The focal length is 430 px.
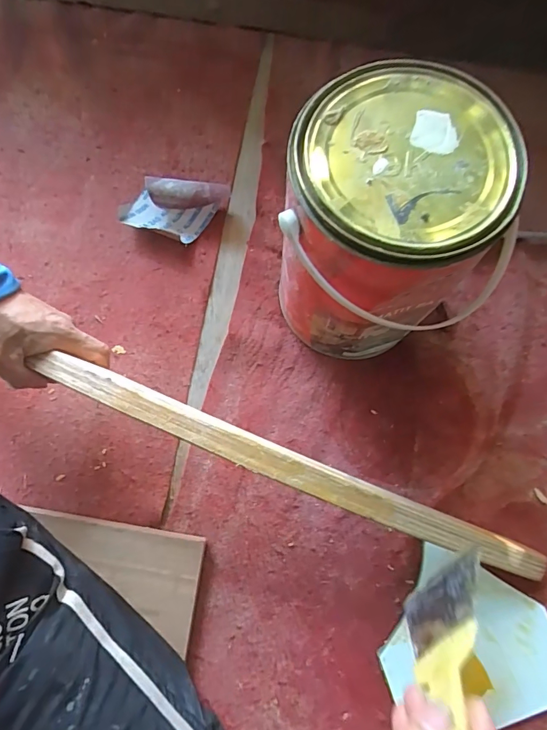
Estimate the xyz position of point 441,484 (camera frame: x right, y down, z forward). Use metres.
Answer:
(0.192, 0.137, 0.489)

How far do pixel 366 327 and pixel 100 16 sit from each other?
2.172ft

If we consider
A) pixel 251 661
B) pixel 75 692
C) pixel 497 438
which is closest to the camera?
pixel 75 692

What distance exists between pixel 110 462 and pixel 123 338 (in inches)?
5.86

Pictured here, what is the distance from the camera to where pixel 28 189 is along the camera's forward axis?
1.887 feet

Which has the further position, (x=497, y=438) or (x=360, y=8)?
(x=360, y=8)

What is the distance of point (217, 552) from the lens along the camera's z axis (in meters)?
0.469

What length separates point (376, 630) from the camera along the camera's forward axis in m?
0.456

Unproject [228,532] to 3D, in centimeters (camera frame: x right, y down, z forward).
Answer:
(-5.0, 18.5, 47.4)

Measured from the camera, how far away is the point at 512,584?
46.5cm

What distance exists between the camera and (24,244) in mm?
558

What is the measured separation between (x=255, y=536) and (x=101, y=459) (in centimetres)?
19.6

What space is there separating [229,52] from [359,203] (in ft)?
1.807

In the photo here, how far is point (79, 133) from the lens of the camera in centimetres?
60.2

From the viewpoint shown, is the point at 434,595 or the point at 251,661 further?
the point at 251,661

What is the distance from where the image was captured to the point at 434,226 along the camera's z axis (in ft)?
0.993

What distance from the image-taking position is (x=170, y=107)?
24.80 inches

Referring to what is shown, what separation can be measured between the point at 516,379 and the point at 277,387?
29.1 centimetres

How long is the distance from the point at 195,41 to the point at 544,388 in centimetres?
72.5

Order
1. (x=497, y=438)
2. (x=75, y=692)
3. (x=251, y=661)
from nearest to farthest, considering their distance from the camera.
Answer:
(x=75, y=692)
(x=251, y=661)
(x=497, y=438)

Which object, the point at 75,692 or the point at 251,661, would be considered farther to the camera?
the point at 251,661

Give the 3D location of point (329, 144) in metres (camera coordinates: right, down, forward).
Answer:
(0.042, -0.164, 0.318)

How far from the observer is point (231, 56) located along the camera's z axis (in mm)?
680
